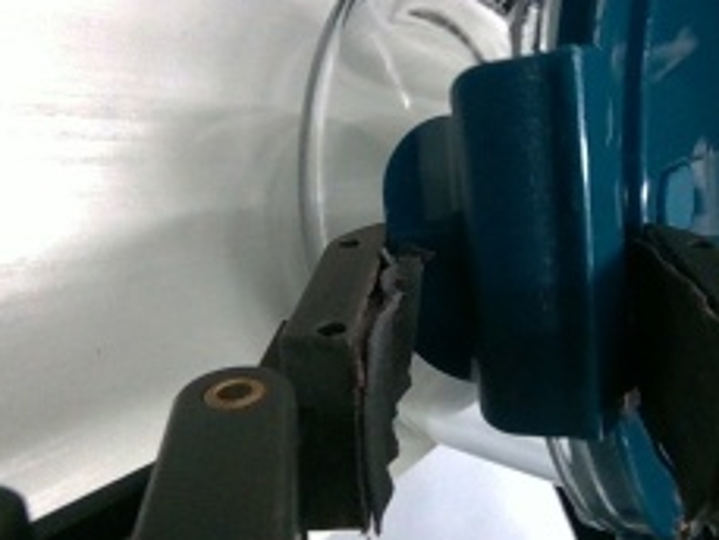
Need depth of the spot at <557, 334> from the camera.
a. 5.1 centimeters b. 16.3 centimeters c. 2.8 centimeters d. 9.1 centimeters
d
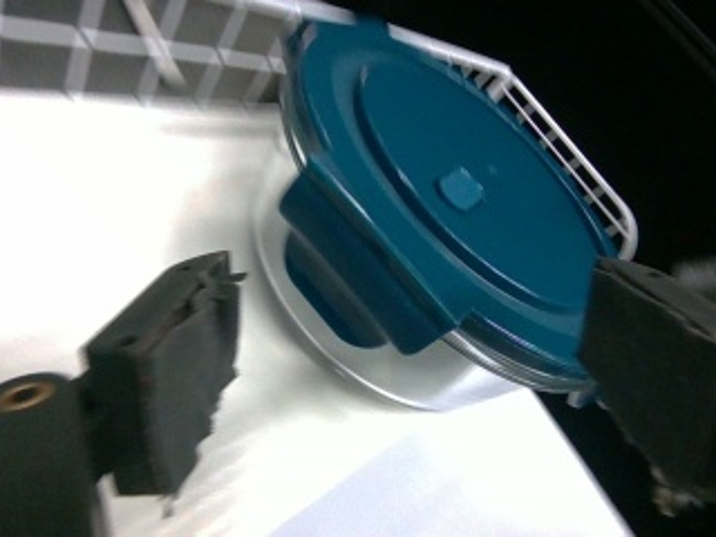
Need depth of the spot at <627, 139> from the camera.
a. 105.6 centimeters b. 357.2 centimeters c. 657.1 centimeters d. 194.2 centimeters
a
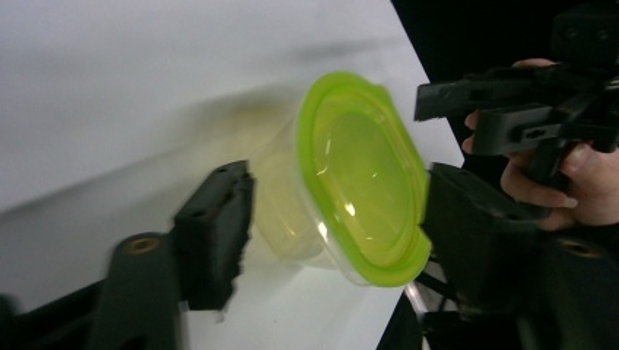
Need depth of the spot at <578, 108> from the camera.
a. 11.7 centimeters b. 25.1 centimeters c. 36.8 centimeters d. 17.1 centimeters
d
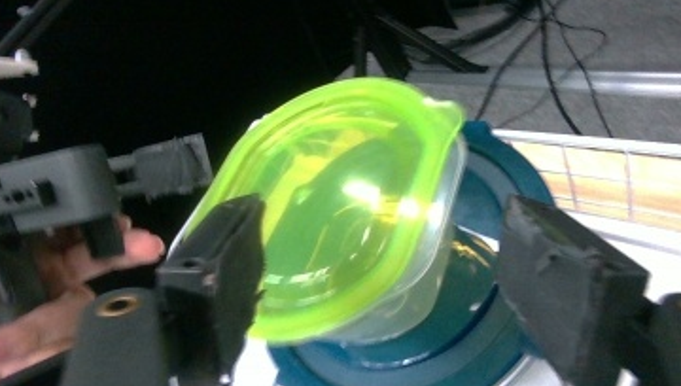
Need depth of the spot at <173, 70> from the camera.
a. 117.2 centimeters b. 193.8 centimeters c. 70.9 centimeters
a
